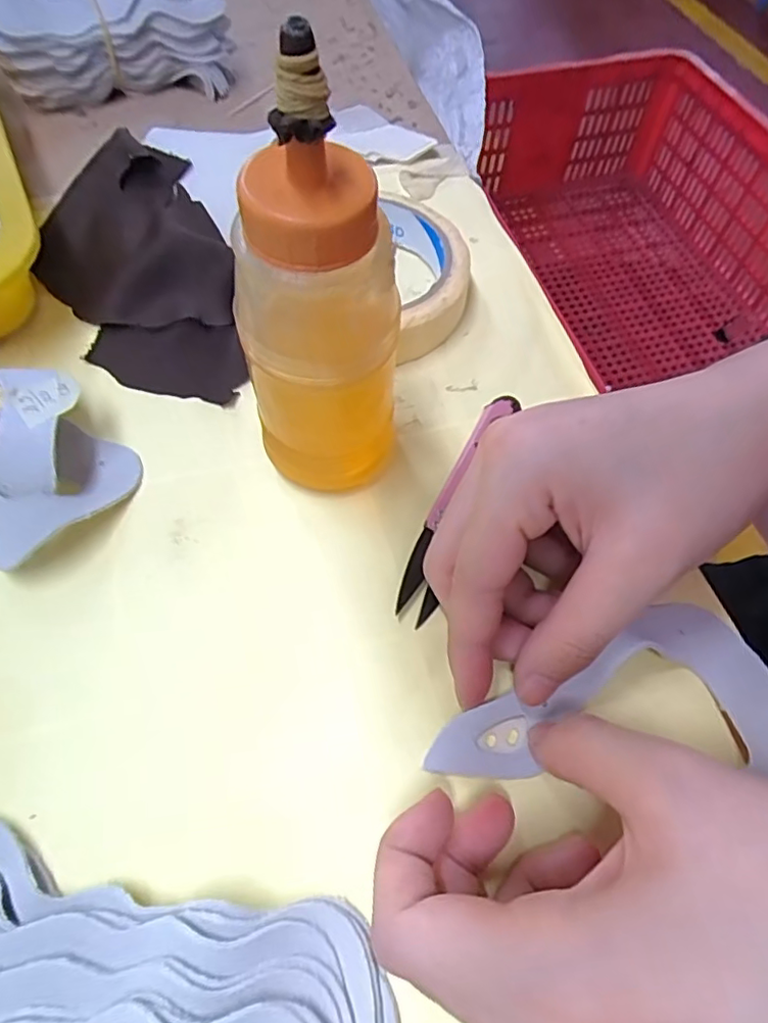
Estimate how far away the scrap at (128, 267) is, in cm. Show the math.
Endpoints: (103, 144), (228, 405)
Actual span ≈ 13.4 cm
Apparent span = √((228 − 103)² + (405 − 144)²) = 289 px
Focal length ≈ 600 px
Depth = focal length × actual span / apparent span = 600 × 13.4 / 289 = 27.8 cm
